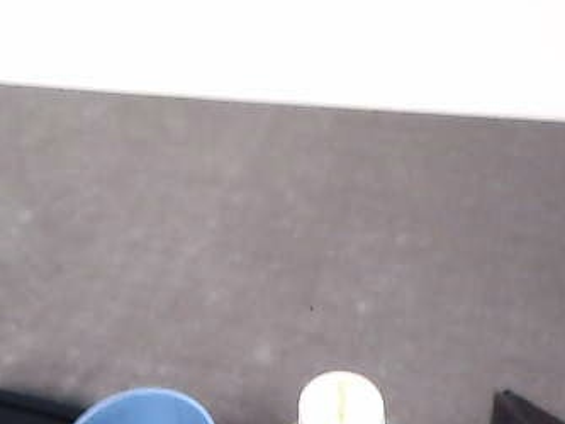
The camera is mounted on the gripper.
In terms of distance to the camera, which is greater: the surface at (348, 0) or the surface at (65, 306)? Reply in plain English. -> When the surface at (348, 0) and the surface at (65, 306) are compared by camera distance, the farther is the surface at (348, 0).
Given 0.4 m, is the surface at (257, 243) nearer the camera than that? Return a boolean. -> false
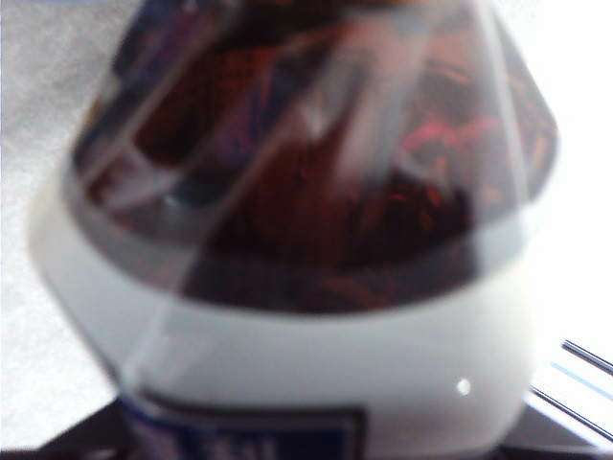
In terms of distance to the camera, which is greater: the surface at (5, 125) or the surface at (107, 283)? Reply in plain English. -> When the surface at (5, 125) and the surface at (107, 283) are compared by camera distance, the farther is the surface at (107, 283).
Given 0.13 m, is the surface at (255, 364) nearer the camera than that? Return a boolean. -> false
